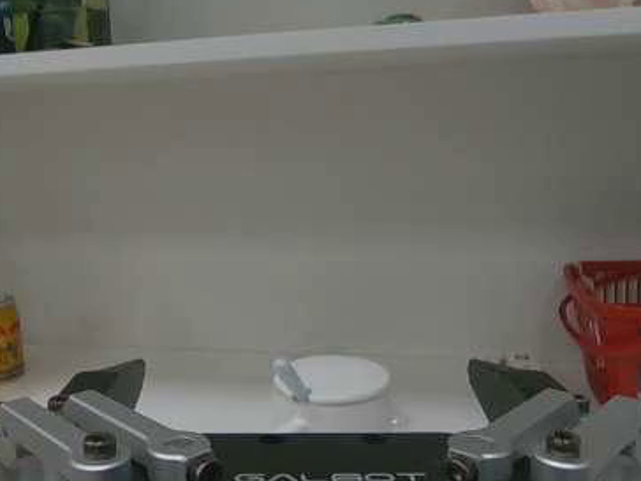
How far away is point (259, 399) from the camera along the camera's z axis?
0.700 metres

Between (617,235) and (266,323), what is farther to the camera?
(266,323)

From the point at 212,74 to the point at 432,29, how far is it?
0.275 meters

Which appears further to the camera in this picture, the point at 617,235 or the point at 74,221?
the point at 74,221

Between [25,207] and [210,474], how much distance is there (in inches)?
32.05

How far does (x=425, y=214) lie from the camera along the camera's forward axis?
0.770 meters

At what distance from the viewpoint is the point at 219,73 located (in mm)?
678

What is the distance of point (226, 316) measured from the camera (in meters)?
0.833

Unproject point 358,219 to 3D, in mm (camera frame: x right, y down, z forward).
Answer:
(41, -25, 784)

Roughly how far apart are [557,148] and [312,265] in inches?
11.48

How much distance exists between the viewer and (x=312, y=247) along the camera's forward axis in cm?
79.8

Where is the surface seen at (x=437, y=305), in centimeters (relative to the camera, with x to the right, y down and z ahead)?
(12.9, 7.2, 78.6)

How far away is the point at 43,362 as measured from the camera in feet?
2.674

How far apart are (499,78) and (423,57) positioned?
0.520 feet

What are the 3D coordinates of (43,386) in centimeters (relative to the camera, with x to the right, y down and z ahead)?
(-30.1, 15.8, 73.7)

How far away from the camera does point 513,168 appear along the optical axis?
74.5 centimetres

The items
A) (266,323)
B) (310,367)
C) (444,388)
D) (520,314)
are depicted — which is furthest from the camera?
(266,323)

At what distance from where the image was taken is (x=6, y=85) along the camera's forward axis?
27.52 inches

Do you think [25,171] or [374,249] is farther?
[25,171]

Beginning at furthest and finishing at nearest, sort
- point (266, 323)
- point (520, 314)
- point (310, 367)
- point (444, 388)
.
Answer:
point (266, 323) > point (520, 314) > point (444, 388) > point (310, 367)

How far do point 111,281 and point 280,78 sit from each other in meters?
0.328

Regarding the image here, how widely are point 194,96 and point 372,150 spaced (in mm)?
214

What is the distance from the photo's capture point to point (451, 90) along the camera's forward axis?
740 millimetres
